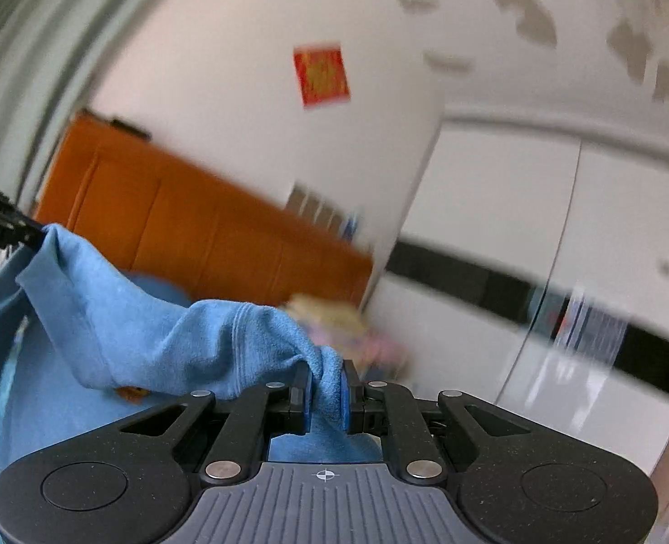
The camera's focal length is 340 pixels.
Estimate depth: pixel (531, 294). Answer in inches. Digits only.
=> 62.9
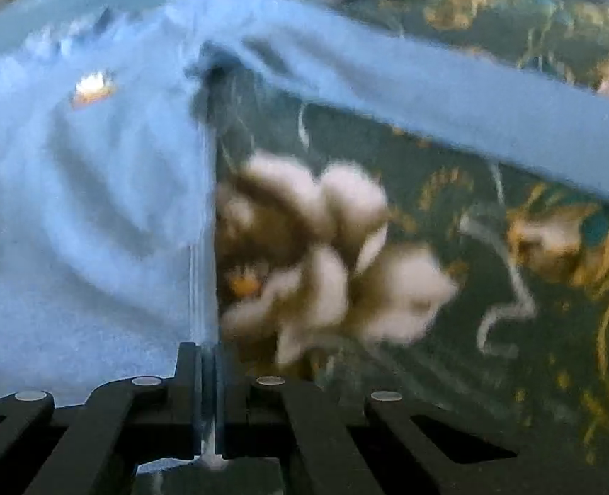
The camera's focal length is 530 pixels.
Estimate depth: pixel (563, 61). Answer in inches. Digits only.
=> 12.6
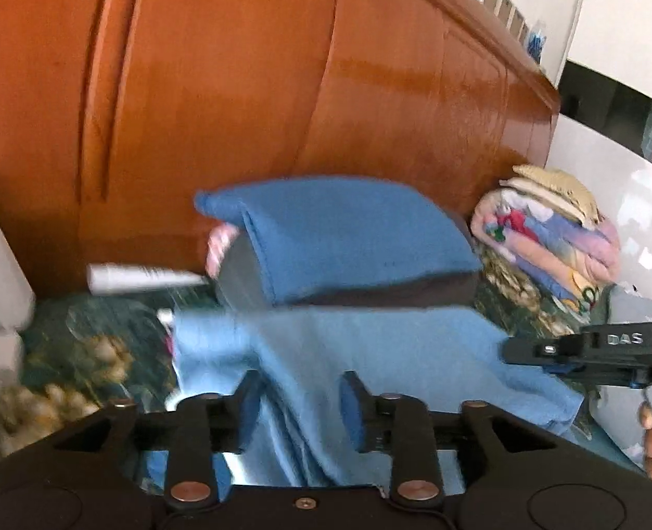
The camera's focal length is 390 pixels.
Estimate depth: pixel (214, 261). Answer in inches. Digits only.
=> 19.3
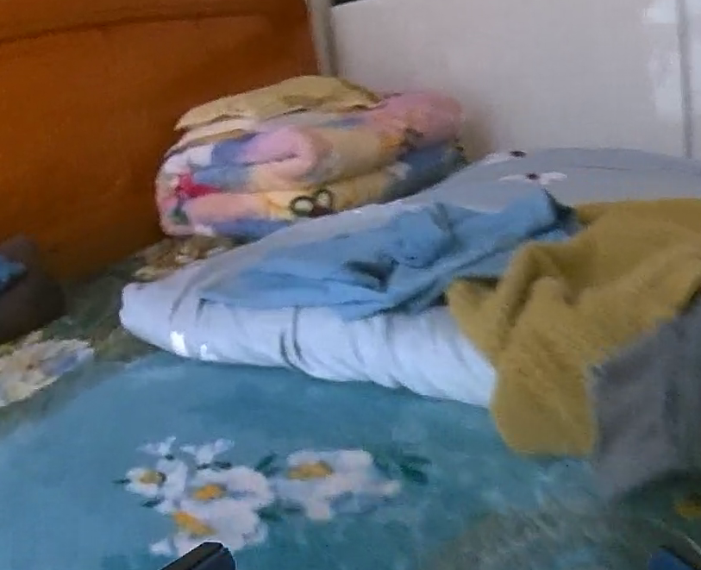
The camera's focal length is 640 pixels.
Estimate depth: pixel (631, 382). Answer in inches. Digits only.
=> 13.4
